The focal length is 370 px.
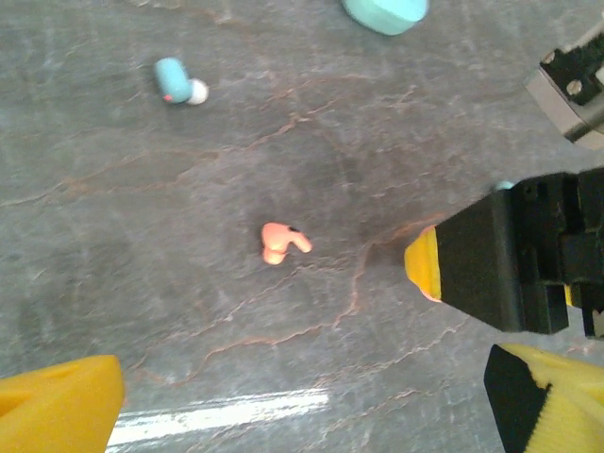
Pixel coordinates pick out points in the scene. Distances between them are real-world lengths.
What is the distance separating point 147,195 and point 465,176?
0.236 metres

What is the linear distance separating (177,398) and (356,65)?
22.8 cm

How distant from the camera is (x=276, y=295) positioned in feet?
0.690

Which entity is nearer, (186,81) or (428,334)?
(186,81)

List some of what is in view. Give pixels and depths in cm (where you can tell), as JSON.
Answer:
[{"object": "salmon-pink plastic earbud", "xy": [281, 243], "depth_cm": 19.9}, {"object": "teal oval case", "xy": [384, 11]}]

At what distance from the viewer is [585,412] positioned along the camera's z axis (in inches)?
2.44

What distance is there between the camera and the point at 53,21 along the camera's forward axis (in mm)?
169

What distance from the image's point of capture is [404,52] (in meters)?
0.272

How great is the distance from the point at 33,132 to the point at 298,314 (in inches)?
6.25

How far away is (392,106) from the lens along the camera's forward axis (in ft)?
0.862

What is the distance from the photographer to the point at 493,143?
0.313 metres

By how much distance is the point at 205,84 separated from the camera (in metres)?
0.200

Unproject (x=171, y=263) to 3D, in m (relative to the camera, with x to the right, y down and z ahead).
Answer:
(-0.063, 0.018, 0.185)

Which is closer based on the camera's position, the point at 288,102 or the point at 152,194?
the point at 152,194

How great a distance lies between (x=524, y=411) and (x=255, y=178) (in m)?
0.164

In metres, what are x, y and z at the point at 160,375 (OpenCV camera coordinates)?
(-0.066, 0.072, 0.179)

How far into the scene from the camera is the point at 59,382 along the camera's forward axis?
0.241 feet

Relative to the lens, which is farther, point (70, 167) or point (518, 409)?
point (70, 167)
